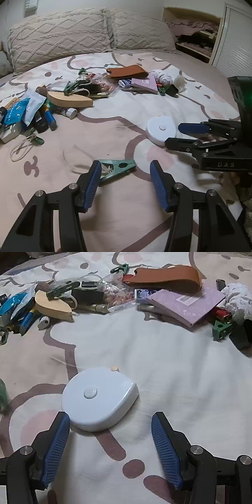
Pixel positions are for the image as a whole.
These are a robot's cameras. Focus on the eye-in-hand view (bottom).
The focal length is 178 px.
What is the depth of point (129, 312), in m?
0.21
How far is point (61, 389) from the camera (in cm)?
15.1
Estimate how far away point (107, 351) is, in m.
0.17
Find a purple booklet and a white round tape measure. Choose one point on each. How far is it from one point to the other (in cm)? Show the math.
Purple booklet: at (187, 301), depth ~ 18.2 cm
White round tape measure: at (99, 398), depth ~ 12.4 cm
Difference in the image plane ~ 13.8 cm
Depth difference = 18.2 - 12.4 = 5.8 cm
Straight-line distance = sqrt(difference in the image plane**2 + depth difference**2) = sqrt(13.8**2 + 5.8**2) = 15.0 cm
